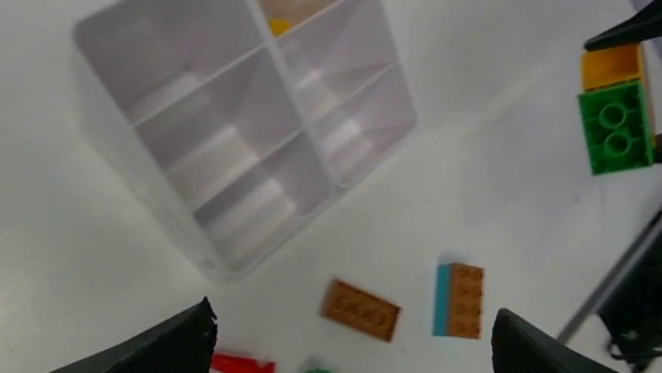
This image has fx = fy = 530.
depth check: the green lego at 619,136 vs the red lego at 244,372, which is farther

red lego

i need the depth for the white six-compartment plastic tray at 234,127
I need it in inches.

15.9

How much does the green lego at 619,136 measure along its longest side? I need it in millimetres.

46

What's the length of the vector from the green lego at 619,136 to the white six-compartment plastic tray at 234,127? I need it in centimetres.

26.8

